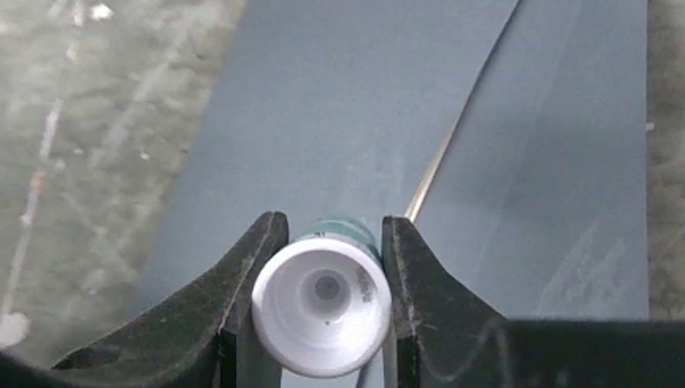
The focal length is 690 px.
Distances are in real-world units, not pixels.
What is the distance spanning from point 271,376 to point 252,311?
2.2cm

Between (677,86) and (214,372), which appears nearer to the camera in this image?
(214,372)

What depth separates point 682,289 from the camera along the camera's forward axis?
20.4 centimetres

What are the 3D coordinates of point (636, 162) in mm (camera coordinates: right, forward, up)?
(91, 209, 10)

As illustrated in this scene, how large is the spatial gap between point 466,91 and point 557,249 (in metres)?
0.058

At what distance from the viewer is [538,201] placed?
21.7cm

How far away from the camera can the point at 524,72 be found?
22.0 centimetres

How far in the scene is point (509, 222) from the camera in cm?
21.9

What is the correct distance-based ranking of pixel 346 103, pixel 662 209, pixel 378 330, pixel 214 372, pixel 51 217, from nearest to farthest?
pixel 214 372
pixel 378 330
pixel 662 209
pixel 346 103
pixel 51 217

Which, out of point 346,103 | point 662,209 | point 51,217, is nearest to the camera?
point 662,209

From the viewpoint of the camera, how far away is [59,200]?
0.266 metres

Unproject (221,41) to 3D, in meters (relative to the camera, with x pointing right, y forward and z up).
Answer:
(-0.044, 0.250, 0.056)

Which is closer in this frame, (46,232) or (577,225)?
(577,225)

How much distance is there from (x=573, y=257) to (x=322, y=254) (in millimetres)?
127

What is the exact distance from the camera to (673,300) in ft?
0.673

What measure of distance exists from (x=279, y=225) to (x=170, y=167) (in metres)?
0.123

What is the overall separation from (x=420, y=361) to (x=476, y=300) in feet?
0.086

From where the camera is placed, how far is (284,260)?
11.0cm

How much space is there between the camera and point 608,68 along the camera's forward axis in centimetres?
21.2

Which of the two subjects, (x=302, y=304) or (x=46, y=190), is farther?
(x=46, y=190)

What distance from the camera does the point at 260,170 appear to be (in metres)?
0.244

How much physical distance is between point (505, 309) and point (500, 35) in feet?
0.291

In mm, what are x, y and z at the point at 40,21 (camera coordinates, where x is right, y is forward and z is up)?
(-120, 273, 69)
